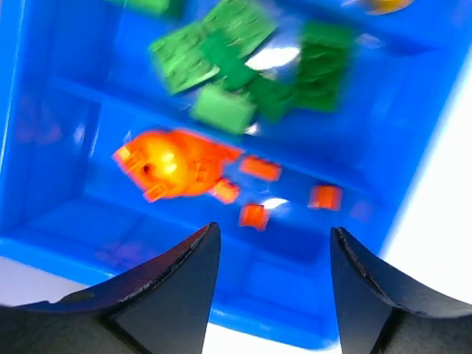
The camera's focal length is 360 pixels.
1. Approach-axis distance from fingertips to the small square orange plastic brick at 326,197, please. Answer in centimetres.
7.2 cm
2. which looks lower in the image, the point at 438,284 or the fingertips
The point at 438,284
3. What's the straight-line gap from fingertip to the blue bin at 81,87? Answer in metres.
0.130 m
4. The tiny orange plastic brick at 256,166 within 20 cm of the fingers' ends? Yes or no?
Yes
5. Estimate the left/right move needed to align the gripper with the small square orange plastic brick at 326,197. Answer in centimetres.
3.2 cm right
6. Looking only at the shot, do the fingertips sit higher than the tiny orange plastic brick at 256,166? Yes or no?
No
